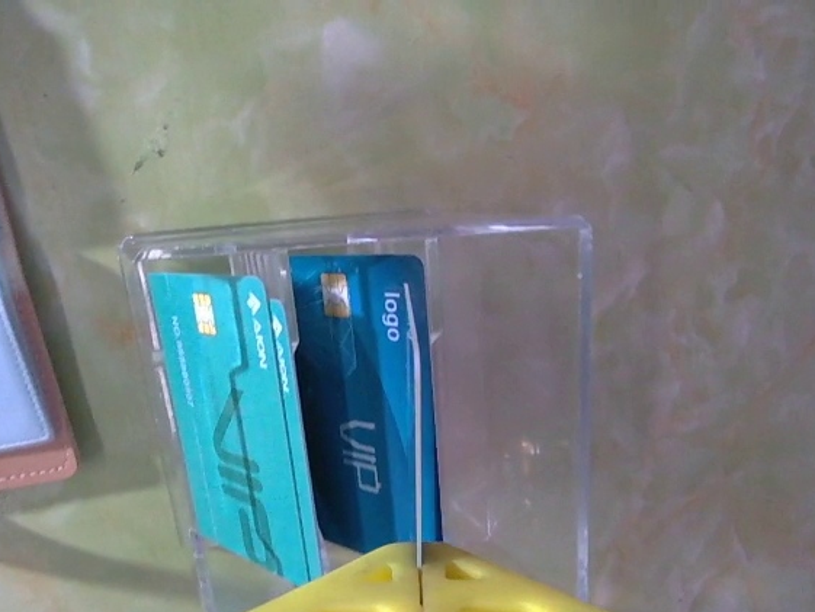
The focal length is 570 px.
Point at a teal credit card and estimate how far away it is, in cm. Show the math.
Pixel: (225, 381)
Edge pixels: (206, 274), (266, 568)
Apparent size = sqrt((266 - 206)^2 + (568 - 274)^2) = 300 px
Physical size: about 8.5 cm
Depth = focal length * physical size / apparent size = 570 * 8.5 / 300 = 16.1 cm
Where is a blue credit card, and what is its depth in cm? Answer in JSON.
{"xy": [355, 359], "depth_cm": 14.3}
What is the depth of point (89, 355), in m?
0.17
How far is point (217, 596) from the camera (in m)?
0.20
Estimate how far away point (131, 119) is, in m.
0.16
